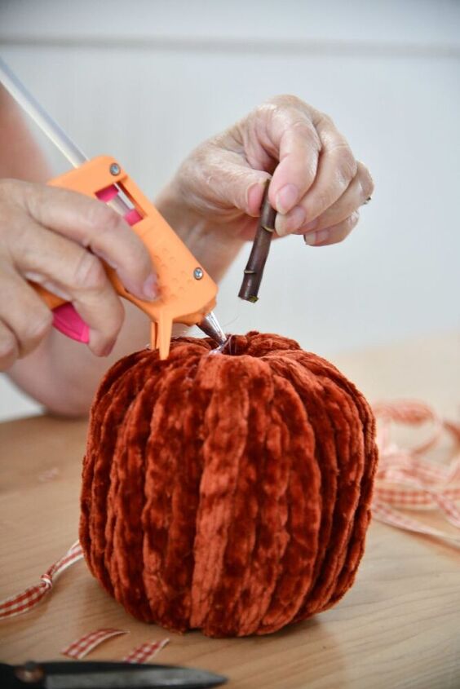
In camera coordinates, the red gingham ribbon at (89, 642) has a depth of 26.1 inches.
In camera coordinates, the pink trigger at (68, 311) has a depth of 26.7 inches.
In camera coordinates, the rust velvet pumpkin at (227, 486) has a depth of 25.0 inches.
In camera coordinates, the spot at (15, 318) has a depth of 25.8 inches.
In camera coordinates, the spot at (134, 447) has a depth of 25.4 inches.
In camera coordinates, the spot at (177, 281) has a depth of 26.4 inches.
